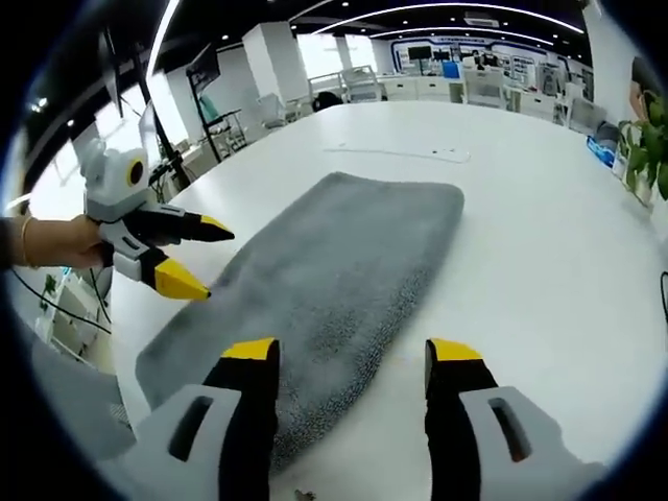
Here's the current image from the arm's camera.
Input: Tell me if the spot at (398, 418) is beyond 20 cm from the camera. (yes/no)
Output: No
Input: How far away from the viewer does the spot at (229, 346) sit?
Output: I'd say 14.4 cm.
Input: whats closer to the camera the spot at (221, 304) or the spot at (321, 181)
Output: The spot at (221, 304) is the nearer one.
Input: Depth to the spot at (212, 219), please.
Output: Around 23.9 cm.
